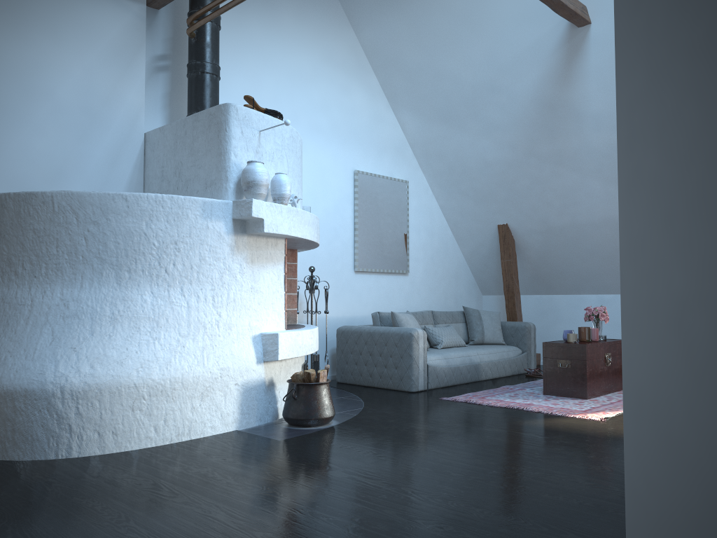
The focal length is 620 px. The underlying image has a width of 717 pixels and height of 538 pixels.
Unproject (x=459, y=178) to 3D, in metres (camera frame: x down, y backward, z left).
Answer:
(-1.15, -7.97, -1.30)

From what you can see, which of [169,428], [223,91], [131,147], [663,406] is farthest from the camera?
[223,91]

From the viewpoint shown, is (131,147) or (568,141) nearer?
(131,147)

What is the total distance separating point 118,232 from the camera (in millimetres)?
4006

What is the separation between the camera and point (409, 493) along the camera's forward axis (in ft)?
9.39

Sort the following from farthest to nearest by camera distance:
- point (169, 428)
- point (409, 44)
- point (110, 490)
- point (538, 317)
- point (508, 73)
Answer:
point (538, 317), point (409, 44), point (508, 73), point (169, 428), point (110, 490)

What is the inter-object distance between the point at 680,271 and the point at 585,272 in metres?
7.51

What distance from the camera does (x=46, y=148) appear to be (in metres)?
4.67

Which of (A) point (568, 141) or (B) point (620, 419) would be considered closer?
(B) point (620, 419)

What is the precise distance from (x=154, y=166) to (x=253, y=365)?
75.8 inches

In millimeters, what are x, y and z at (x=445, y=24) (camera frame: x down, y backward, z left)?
(-2629, -6691, -939)

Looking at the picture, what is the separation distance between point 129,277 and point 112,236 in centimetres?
28

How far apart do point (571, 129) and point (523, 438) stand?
3939mm

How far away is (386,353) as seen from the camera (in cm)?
616

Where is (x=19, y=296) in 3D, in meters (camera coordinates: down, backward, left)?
(0.17, -3.90, 2.13)

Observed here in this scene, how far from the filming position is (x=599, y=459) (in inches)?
136

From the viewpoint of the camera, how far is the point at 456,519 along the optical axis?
252 cm

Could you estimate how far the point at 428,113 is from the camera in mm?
7576

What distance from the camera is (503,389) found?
610 cm

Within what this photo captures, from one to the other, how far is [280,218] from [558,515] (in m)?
2.80

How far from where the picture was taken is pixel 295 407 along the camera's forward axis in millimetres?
4371

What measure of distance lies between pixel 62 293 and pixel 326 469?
2.01 m

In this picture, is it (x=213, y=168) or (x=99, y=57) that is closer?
(x=213, y=168)
